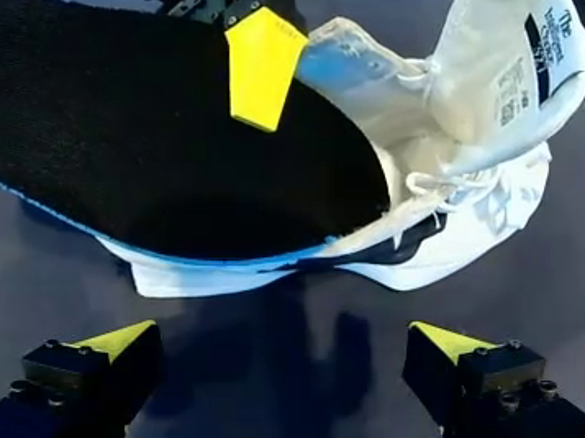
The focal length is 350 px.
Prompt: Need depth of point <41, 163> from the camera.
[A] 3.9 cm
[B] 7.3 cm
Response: [B]

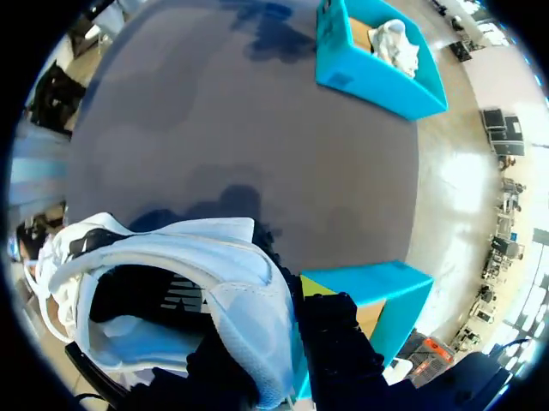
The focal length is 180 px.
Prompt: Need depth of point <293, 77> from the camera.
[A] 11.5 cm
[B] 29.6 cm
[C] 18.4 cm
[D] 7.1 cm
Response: [B]

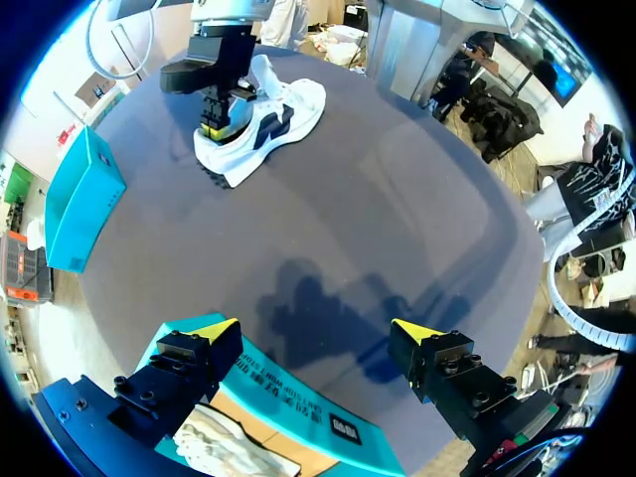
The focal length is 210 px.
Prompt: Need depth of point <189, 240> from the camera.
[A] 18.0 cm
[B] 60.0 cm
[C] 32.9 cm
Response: [C]

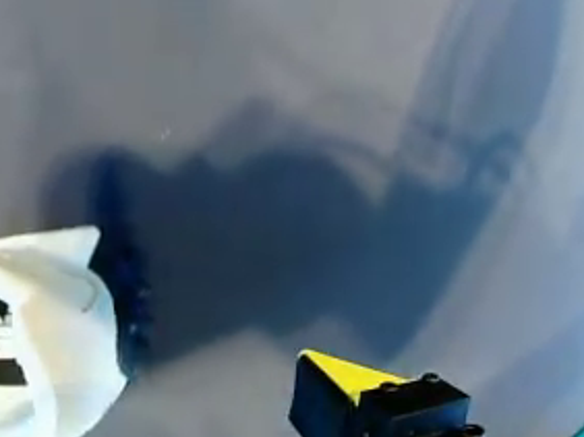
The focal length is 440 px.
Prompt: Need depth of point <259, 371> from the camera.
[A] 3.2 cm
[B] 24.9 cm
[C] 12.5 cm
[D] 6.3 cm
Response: [B]

